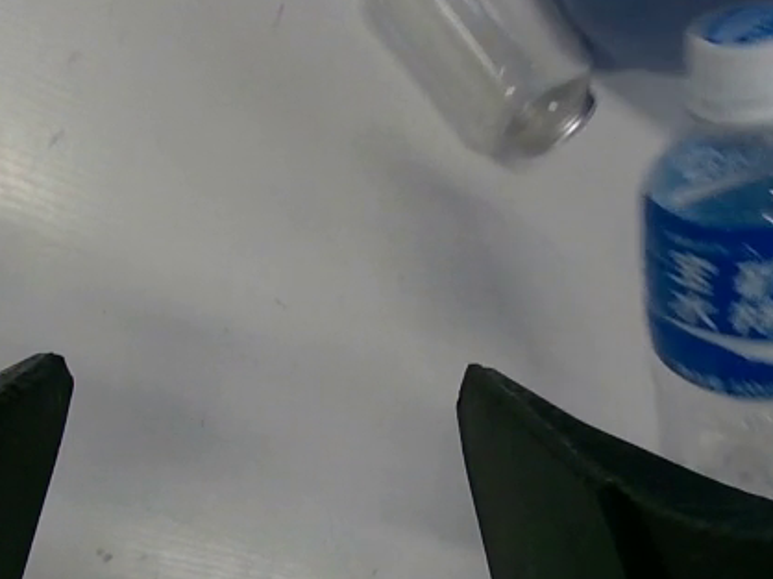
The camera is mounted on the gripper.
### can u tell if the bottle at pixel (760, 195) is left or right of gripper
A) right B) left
A) right

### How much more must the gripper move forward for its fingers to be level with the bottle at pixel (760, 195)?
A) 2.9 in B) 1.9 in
A) 2.9 in

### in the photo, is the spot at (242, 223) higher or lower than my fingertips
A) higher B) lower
A) higher

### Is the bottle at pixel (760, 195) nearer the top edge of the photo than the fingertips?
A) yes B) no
A) yes

